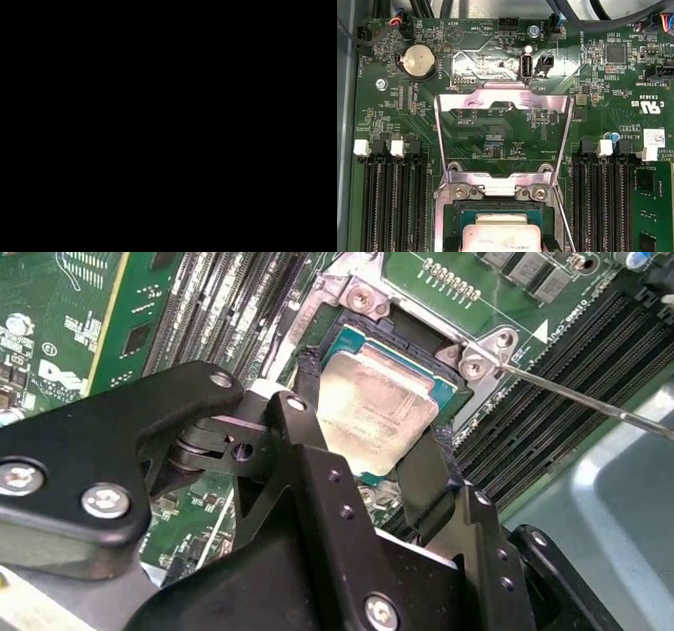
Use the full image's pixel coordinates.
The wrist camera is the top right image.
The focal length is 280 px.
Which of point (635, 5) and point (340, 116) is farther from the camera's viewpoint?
point (635, 5)

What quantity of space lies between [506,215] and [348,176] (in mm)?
96

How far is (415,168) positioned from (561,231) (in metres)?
0.094

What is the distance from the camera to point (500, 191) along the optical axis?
0.529 feet

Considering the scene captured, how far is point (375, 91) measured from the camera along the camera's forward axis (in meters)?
0.168

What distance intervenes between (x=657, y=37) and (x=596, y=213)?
117 mm

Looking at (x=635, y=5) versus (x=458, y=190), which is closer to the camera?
(x=458, y=190)

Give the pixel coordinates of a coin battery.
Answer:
[417,61]

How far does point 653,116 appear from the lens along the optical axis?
6.99 inches

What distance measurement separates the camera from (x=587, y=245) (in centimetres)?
16.3

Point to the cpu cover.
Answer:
(504, 96)

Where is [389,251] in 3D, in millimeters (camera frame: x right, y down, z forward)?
(-68, 74, 156)

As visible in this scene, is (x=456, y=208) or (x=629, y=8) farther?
(x=629, y=8)

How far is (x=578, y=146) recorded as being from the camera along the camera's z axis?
171 millimetres

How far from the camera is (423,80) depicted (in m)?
0.171

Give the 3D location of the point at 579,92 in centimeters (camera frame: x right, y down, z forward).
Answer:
(4.6, -2.0, 17.6)

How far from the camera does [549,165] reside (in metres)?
0.169

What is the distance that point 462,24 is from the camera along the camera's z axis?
17.7 cm

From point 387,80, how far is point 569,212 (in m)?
0.137
